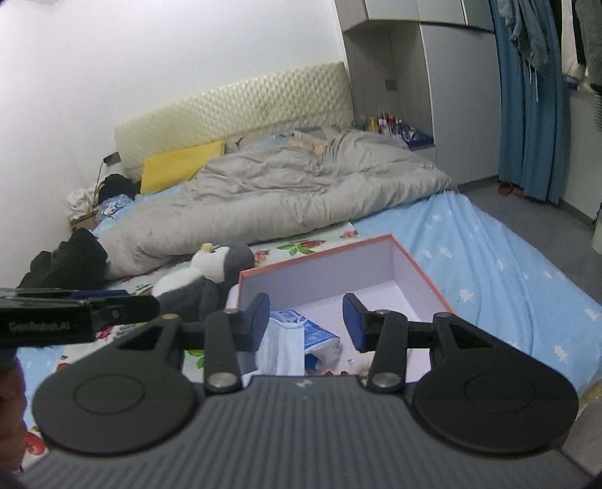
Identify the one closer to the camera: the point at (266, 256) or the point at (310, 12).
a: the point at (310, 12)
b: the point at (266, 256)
b
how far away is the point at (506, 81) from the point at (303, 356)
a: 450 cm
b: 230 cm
b
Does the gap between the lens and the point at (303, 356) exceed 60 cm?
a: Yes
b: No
b
